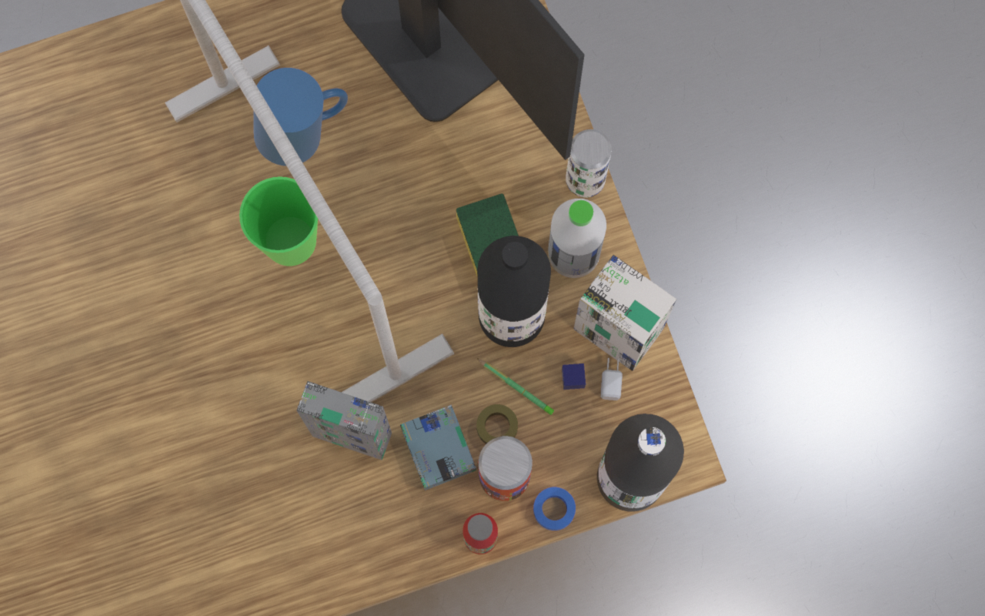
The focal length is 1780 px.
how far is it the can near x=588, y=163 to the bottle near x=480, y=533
0.48 m
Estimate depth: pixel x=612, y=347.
2.28 m
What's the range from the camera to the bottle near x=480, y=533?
2.16 m
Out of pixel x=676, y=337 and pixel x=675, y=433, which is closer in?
Pixel x=675, y=433
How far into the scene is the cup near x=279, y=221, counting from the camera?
2.12 m
